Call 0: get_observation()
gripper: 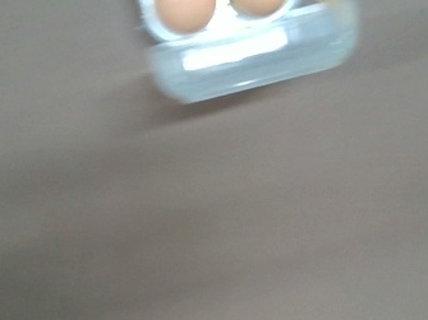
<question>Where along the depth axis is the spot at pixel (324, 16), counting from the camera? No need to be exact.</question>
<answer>~265 millimetres.</answer>
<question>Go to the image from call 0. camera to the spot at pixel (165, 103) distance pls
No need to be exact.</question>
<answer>~361 millimetres.</answer>
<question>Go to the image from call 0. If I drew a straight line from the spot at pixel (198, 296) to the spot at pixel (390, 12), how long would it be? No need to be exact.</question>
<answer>~261 millimetres.</answer>
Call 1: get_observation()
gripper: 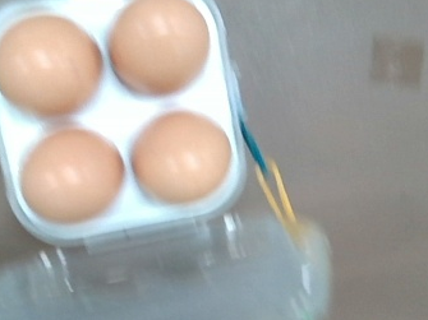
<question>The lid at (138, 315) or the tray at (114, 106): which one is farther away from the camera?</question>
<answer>The tray.</answer>
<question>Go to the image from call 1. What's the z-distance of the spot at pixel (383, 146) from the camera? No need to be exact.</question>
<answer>~264 millimetres.</answer>
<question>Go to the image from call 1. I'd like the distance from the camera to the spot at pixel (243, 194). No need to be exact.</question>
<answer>~252 millimetres.</answer>
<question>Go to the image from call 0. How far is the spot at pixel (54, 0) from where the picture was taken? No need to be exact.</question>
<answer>~336 millimetres.</answer>
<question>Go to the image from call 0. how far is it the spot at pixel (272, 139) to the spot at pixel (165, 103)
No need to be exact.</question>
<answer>~84 millimetres.</answer>
